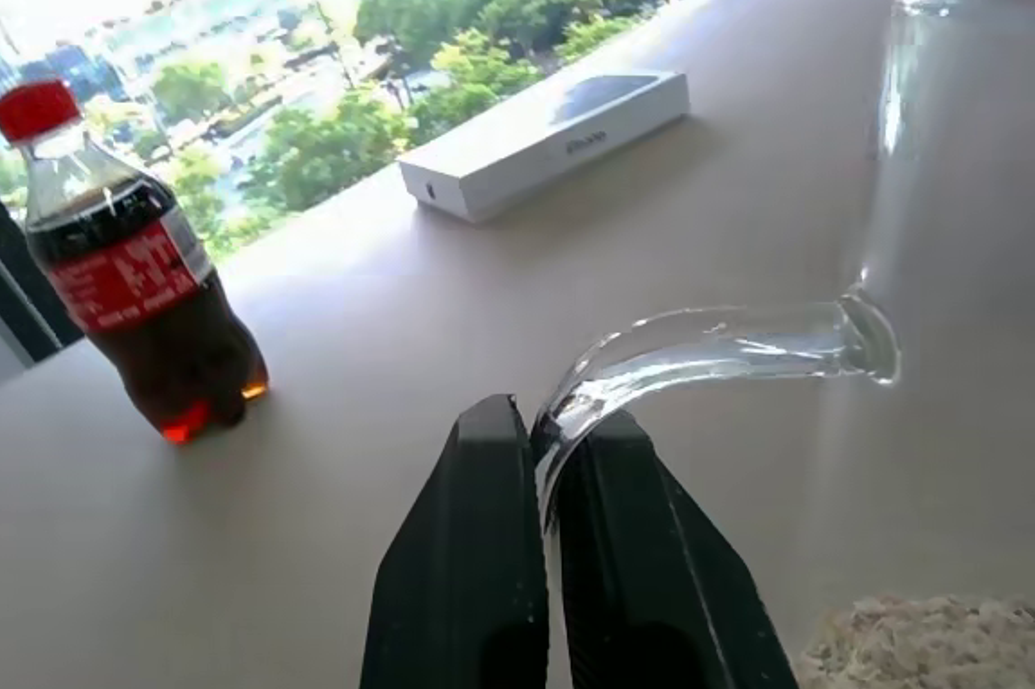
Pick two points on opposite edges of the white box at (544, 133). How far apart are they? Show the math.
Real size ≈ 18.5 cm
Edge pixels: (418, 199), (667, 70)
Size in pixels = √((667 − 418)² + (199 − 70)²) = 280 px
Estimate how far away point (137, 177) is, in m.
0.269
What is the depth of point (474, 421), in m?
0.084
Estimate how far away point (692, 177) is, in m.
0.384
